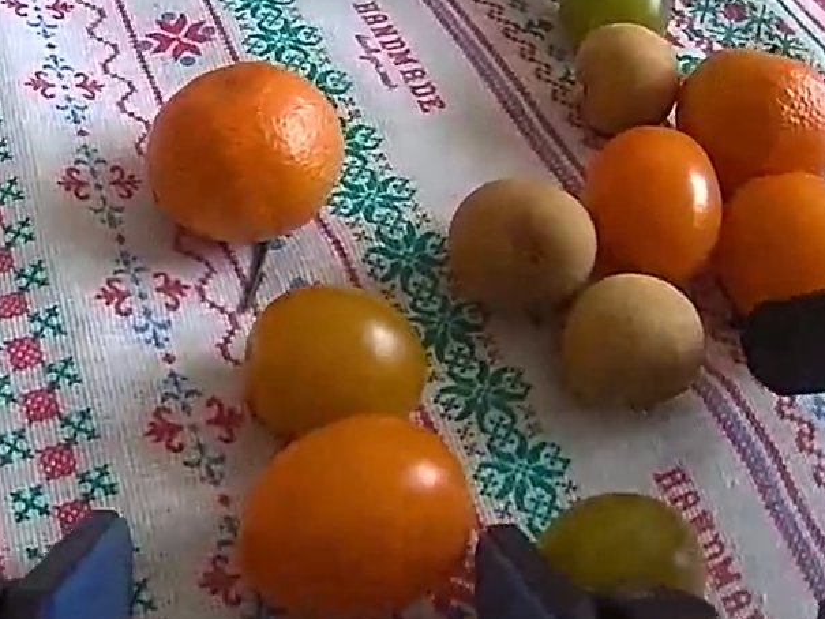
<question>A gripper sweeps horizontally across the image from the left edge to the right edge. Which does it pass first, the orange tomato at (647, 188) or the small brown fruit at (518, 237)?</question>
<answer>the small brown fruit</answer>
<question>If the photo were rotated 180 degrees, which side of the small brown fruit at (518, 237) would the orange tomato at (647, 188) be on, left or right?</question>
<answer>left</answer>
